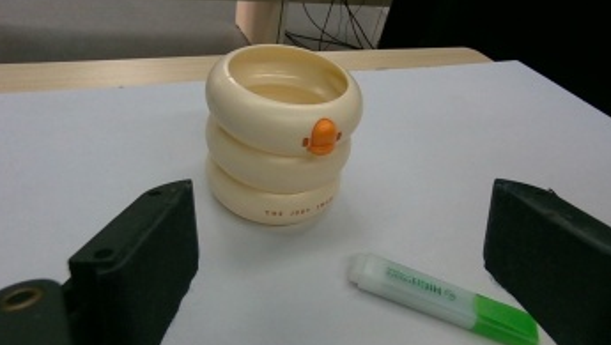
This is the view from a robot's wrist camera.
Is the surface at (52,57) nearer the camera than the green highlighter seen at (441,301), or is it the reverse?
green highlighter seen at (441,301)

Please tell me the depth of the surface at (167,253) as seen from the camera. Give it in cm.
8.0

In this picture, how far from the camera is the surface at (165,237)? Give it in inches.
3.1

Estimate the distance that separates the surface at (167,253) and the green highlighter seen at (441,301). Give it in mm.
205

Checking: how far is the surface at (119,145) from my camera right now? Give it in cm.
31.3

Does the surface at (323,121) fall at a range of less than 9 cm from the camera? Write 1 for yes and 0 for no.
0

